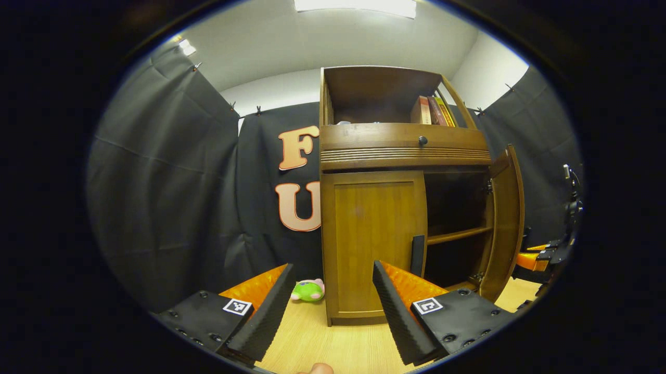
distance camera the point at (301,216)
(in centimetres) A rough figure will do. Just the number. 95
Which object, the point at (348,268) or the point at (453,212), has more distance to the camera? point at (453,212)
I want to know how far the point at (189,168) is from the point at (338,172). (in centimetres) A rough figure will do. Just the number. 69
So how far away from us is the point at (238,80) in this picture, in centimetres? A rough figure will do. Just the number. 170
